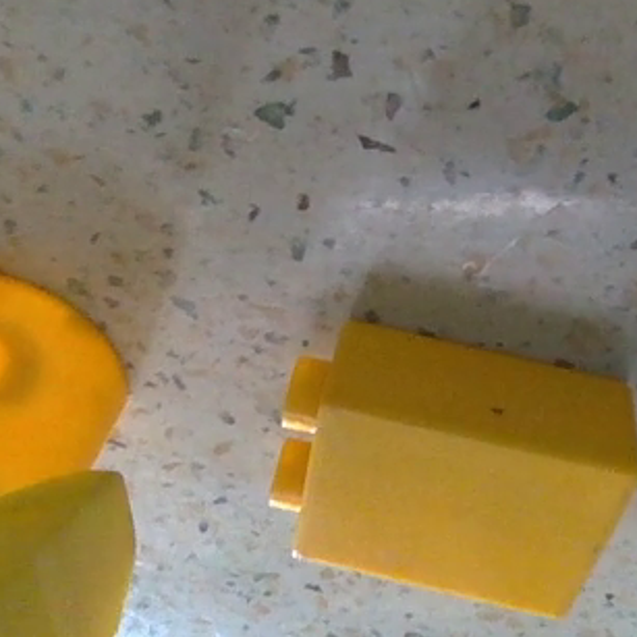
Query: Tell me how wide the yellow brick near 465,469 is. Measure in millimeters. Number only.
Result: 34
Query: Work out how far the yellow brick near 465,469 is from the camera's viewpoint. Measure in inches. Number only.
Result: 3.8
